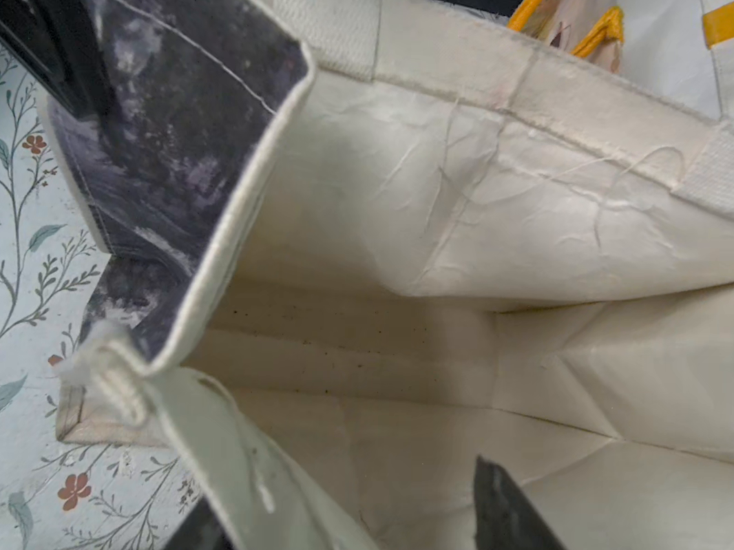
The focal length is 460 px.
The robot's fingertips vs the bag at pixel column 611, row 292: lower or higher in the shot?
lower
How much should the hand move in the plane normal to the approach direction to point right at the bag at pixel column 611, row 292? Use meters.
0.12 meters to the right, 0.04 meters down
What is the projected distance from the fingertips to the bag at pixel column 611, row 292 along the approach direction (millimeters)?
128 millimeters
